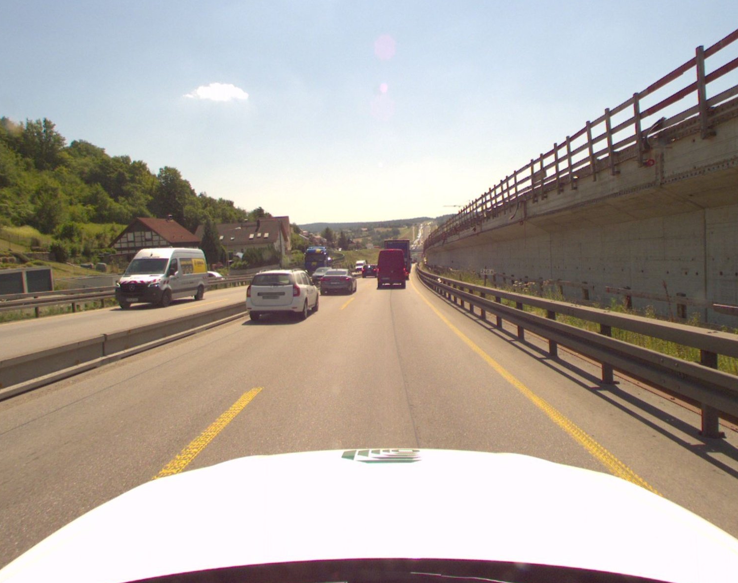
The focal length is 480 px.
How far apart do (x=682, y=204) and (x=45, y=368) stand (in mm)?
12892

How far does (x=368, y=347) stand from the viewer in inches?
375

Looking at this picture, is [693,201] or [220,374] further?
[693,201]

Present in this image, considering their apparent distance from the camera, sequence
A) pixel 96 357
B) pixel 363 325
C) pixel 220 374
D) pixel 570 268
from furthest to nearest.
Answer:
pixel 570 268 > pixel 363 325 > pixel 96 357 > pixel 220 374

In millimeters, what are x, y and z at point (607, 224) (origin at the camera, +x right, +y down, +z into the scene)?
(7708, -2144, 15284)

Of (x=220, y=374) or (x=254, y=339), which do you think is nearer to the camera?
(x=220, y=374)

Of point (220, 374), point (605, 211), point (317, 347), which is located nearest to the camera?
point (220, 374)

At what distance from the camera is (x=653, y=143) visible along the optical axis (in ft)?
34.8

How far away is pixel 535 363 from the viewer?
7714mm

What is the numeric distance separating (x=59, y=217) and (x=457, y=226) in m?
65.6

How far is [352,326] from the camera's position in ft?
41.9

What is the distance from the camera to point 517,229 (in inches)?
918

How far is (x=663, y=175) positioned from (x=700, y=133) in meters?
1.61

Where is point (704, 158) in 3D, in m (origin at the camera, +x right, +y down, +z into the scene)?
(6.45, -2.54, 9.00)

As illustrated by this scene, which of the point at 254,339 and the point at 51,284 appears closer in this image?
the point at 254,339

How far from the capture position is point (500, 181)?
76.4 ft

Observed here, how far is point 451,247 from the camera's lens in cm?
5140

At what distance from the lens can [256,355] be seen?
8843mm

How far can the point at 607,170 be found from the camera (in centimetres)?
1291

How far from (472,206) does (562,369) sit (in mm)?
26090

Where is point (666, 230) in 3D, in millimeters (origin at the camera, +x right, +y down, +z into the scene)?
(7649, -1551, 12158)

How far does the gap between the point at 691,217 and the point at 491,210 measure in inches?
599

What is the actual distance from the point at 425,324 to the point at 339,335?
2981mm
